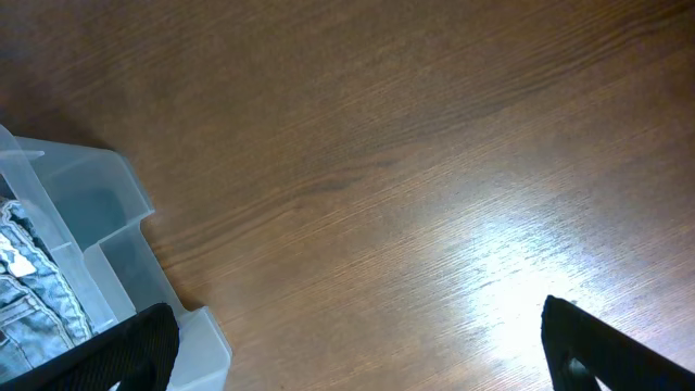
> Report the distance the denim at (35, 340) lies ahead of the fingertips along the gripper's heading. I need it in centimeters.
~10.3 centimeters.
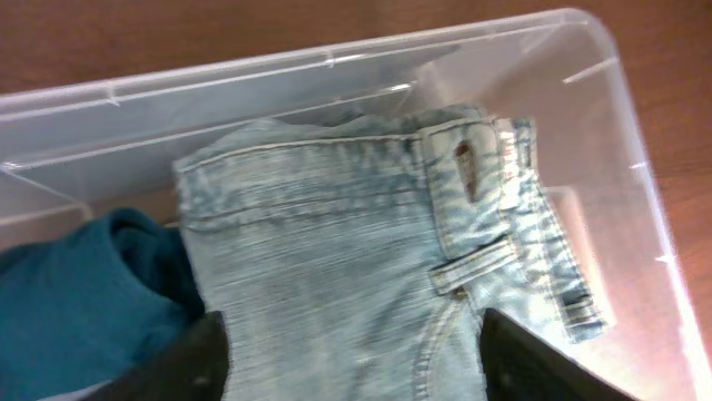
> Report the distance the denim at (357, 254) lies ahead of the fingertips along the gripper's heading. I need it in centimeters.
~7.4 centimeters.
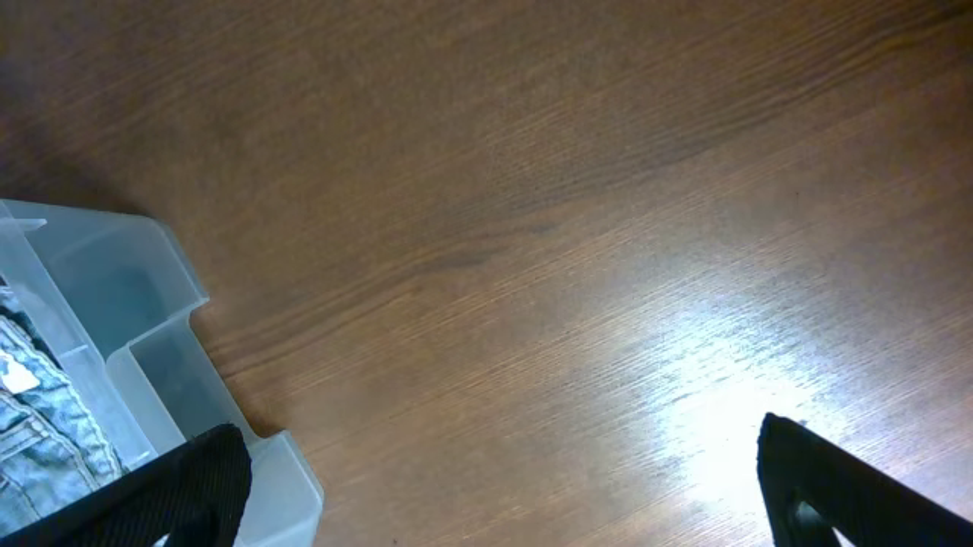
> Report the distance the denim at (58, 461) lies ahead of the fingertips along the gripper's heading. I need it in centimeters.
~10.5 centimeters.
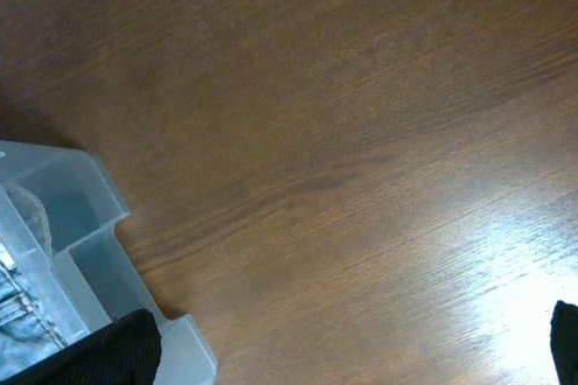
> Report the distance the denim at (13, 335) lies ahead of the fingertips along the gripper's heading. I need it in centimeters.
~10.6 centimeters.
